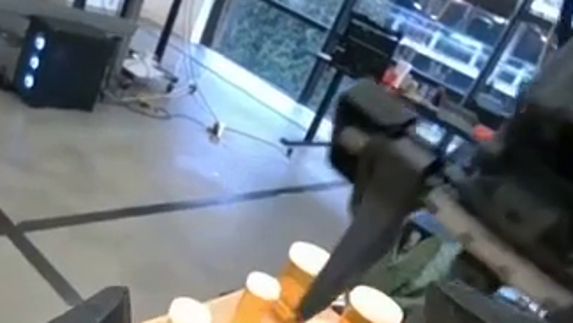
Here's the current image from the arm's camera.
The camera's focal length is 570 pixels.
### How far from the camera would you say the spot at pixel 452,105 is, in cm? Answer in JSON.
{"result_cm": 463.3}

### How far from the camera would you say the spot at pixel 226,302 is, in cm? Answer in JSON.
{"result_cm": 49.9}

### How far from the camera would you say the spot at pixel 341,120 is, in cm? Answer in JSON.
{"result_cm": 27.8}

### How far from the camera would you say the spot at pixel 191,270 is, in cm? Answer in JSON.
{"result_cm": 246.1}

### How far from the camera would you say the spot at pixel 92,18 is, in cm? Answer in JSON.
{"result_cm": 362.9}

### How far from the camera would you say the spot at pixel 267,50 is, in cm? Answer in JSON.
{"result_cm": 537.0}

